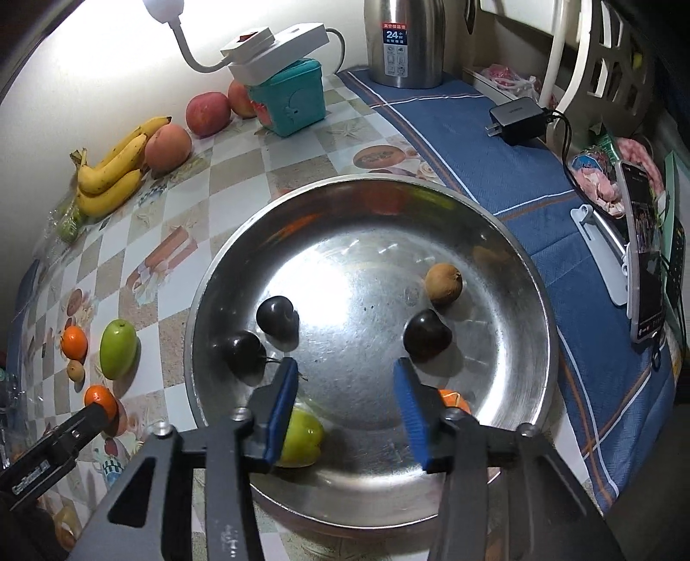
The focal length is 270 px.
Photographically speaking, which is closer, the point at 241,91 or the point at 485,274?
the point at 485,274

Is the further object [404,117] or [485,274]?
[404,117]

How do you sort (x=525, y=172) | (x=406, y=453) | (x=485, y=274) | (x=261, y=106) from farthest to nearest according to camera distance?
(x=261, y=106) → (x=525, y=172) → (x=485, y=274) → (x=406, y=453)

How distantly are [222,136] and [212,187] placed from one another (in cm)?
12.8

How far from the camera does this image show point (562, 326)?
15.2 centimetres

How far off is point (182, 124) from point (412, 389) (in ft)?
1.571

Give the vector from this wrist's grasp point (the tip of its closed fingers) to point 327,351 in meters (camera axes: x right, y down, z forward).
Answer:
(-0.012, -0.001, 0.041)

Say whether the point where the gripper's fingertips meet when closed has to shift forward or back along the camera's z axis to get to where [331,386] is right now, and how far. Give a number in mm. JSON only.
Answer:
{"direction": "forward", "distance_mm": 32}

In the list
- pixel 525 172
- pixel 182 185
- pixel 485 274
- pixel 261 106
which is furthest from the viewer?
pixel 182 185

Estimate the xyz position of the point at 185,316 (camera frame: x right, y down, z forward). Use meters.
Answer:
(-0.132, 0.016, 0.193)

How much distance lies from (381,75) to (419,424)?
45.9 cm

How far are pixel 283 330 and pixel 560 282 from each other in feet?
0.733

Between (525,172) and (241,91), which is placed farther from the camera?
(241,91)

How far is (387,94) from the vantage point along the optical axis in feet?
0.991

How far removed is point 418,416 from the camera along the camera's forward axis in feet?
0.249

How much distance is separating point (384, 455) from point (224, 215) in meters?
0.241

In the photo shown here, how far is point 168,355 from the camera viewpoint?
18.1 centimetres

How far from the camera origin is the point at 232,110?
0.307m

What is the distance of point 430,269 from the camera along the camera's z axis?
166 mm

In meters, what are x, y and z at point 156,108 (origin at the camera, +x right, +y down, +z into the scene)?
(-0.318, -0.319, 0.277)

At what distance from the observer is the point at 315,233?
199 mm

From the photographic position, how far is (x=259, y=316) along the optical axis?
166mm

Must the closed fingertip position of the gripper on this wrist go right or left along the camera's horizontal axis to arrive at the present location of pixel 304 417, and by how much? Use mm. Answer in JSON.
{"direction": "left", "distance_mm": 22}

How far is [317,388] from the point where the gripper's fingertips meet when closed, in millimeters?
43

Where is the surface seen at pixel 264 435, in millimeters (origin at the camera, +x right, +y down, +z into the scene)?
(-23, 41, 68)

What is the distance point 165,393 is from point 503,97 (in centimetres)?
61.6

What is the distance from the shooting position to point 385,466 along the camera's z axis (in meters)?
0.136
